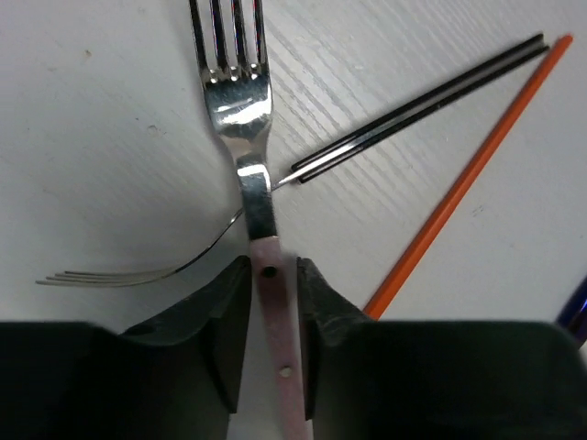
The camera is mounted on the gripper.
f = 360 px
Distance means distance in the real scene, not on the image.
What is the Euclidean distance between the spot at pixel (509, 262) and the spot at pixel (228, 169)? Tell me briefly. About 13.6 centimeters.
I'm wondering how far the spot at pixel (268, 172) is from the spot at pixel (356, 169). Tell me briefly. Looks like 3.8 centimeters.
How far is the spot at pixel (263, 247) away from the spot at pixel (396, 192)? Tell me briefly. About 6.2 centimeters apart.
